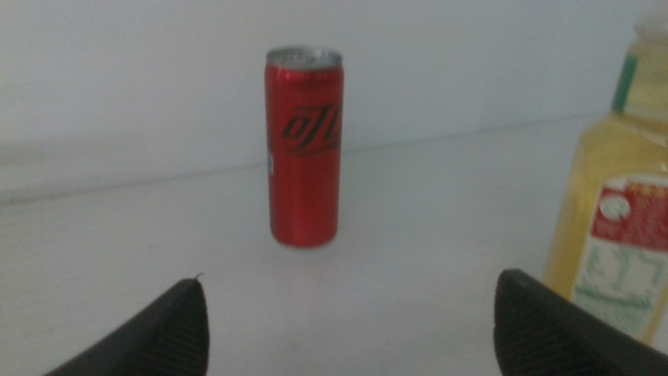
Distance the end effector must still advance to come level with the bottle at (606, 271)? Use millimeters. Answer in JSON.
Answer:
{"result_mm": 108}
